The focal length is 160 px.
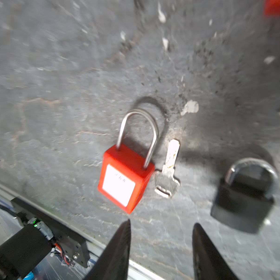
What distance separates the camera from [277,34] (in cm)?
6.4

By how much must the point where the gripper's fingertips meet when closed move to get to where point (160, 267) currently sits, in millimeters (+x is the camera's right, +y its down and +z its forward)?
(14, 93, 94)

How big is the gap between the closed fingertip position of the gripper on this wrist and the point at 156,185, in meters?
0.048

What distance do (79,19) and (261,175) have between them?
0.157 meters

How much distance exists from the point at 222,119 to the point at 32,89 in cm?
18.8

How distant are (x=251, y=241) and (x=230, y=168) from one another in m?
0.063

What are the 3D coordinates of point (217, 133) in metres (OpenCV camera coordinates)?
(0.049, -0.004, 0.094)

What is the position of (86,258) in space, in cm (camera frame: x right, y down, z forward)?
(-8.7, 18.9, 28.2)

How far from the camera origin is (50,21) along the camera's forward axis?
133 mm

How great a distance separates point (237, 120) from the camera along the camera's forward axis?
0.280 feet

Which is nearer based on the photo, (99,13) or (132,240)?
(132,240)

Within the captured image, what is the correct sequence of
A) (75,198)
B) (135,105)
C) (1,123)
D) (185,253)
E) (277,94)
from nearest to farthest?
(277,94) < (135,105) < (185,253) < (75,198) < (1,123)

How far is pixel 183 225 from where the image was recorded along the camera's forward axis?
0.461 ft

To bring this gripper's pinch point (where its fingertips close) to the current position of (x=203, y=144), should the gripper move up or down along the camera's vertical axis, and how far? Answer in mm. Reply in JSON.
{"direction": "up", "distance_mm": 48}

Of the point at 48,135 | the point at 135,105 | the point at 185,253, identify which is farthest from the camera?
the point at 48,135

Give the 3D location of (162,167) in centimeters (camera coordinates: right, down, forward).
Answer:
(1.9, 2.1, 12.9)

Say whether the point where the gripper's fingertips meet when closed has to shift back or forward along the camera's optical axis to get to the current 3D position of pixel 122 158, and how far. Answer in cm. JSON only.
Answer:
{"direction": "forward", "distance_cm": 3.3}

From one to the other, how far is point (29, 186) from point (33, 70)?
0.210 meters

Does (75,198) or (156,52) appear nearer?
(156,52)

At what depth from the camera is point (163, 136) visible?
4.60 inches

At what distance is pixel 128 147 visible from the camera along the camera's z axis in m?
0.137

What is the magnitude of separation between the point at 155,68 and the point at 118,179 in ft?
0.275

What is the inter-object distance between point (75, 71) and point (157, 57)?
0.252 feet

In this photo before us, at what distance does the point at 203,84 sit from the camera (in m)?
0.089

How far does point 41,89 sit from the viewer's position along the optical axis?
17.4 cm

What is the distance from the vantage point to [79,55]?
0.131 metres

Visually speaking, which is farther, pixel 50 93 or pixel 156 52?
pixel 50 93
